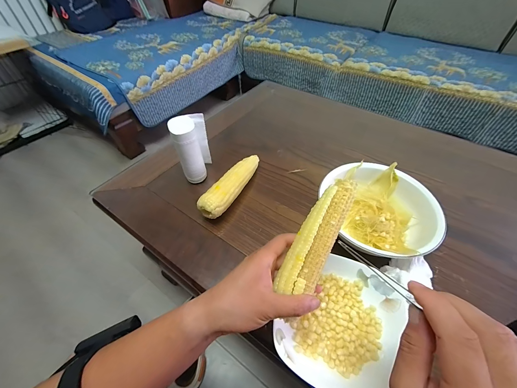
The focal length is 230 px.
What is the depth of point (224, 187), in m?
0.498
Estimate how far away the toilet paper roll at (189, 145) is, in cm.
51.9
